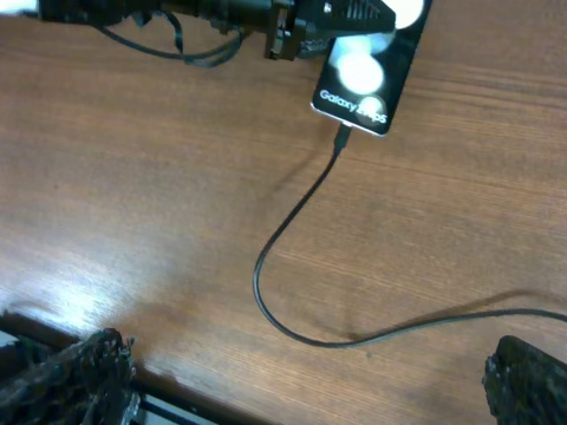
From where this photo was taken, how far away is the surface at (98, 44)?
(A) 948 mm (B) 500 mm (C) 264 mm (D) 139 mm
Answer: (B)
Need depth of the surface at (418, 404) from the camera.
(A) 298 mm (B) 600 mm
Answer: (A)
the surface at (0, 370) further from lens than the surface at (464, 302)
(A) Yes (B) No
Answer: (A)
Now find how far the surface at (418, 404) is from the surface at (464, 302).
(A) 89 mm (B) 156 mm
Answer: (A)
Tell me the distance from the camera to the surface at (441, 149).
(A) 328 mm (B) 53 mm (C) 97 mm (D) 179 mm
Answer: (A)
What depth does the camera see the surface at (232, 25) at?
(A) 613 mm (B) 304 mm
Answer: (B)
